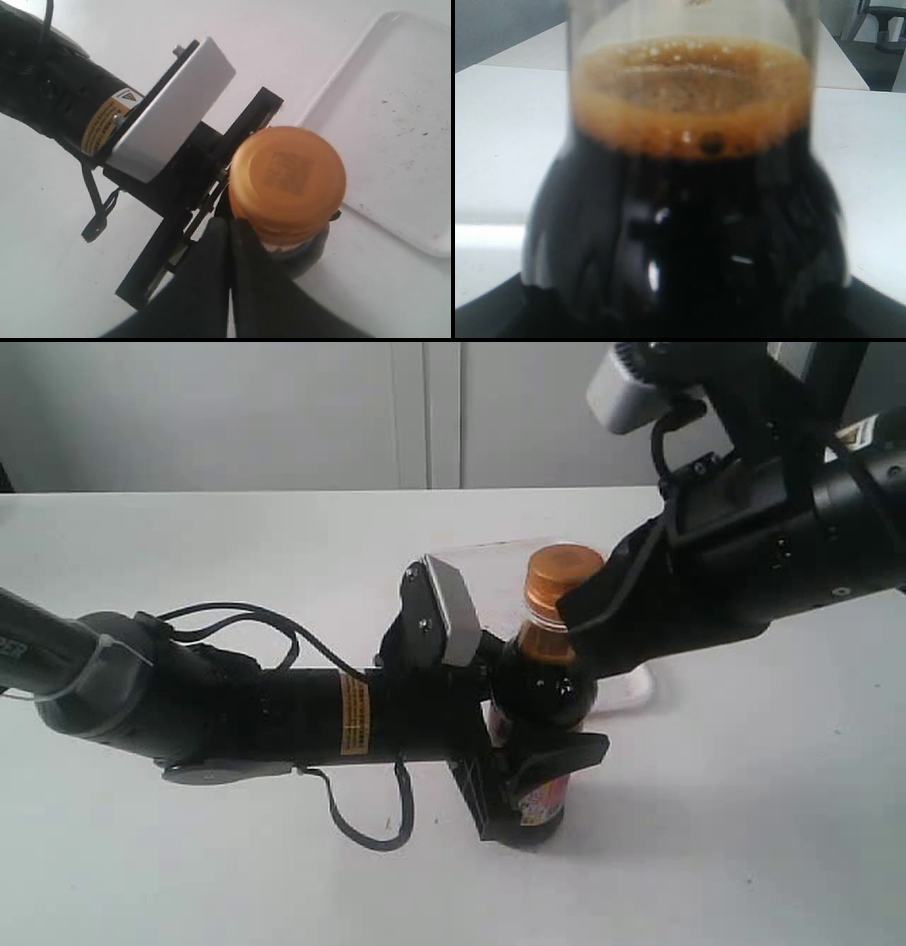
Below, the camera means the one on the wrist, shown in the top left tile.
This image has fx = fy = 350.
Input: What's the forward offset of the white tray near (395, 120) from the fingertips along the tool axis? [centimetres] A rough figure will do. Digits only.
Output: 28
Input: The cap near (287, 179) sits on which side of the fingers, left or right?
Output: right
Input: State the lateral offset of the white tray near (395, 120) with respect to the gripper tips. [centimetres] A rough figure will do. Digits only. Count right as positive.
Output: 20
